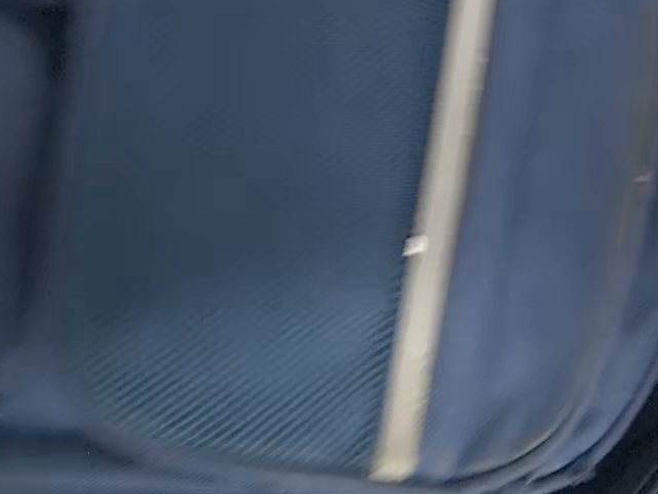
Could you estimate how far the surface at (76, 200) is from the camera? About 19.8 cm from the camera.
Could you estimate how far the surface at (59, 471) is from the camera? About 19.5 cm from the camera.
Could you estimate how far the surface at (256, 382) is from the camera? About 19.0 cm from the camera.
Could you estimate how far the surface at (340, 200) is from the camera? About 19.4 cm from the camera.
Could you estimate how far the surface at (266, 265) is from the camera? About 19.5 cm from the camera.
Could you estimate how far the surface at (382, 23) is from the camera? About 19.6 cm from the camera.
